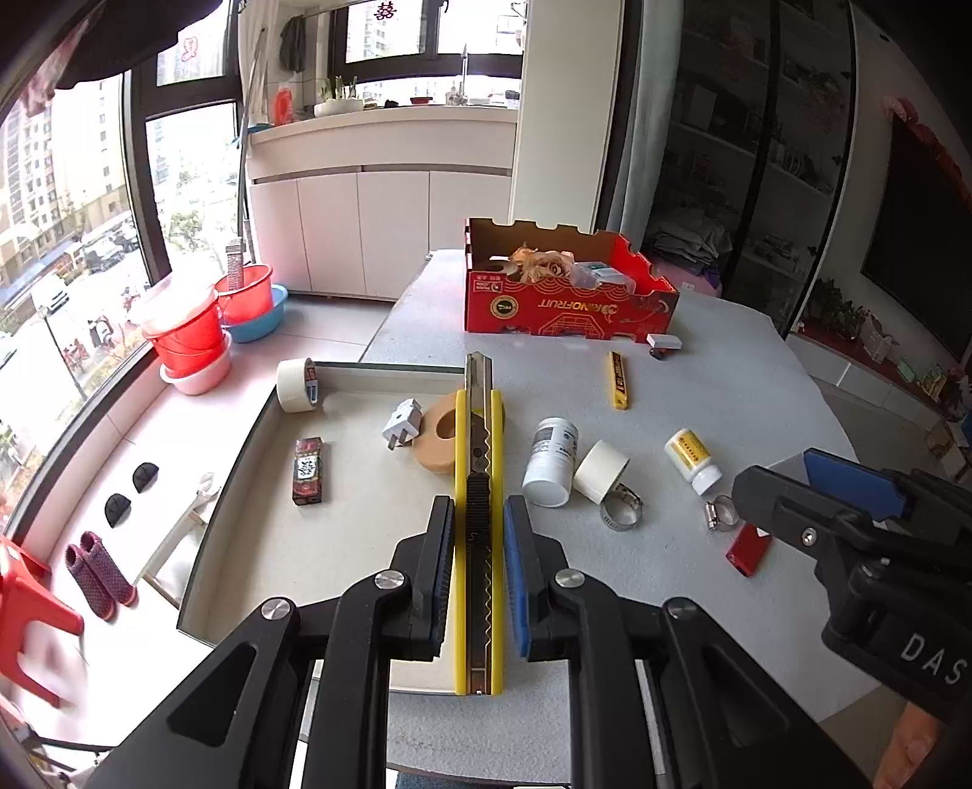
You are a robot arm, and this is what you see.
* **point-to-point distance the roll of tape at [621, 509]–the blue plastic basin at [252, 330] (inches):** 59.5
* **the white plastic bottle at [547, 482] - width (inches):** 1.4
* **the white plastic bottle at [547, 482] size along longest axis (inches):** 3.0
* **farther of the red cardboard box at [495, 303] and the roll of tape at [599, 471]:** red cardboard box
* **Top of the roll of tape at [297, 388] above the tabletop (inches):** 2.3
